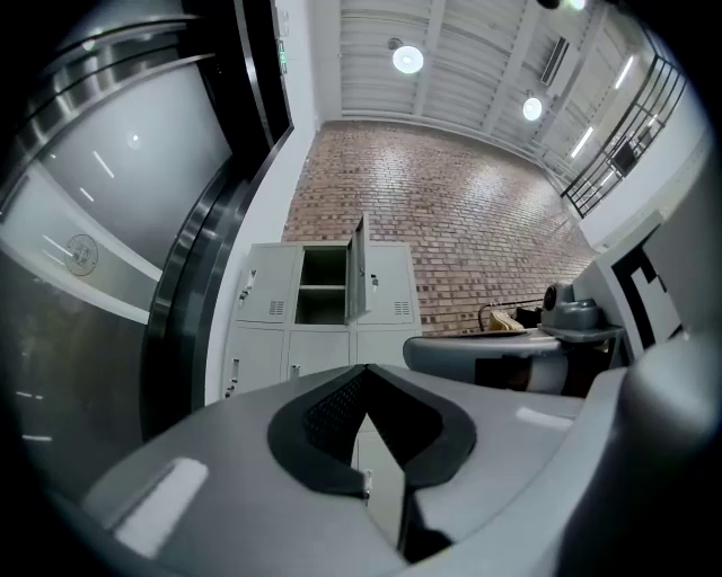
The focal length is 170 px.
From where this photo was taken, how far away is the spot at 463,365? A rough figure will do. Tell me briefly.

About 8 cm.

From where this photo was taken, how far away is the spot at 440,319? A rough figure will do. Tell me briefly.

About 118 cm.

From where this photo was taken, how far away is the spot at 398,159? A rough figure will do. Tell me briefly.

About 198 cm.

From where this photo was taken, how far away is the spot at 388,277? A rough figure will do. Tell me briefly.

About 83 cm.

From where this photo was taken, how far away is the spot at 426,237? A rough figure will do. Tell me briefly.

About 146 cm.

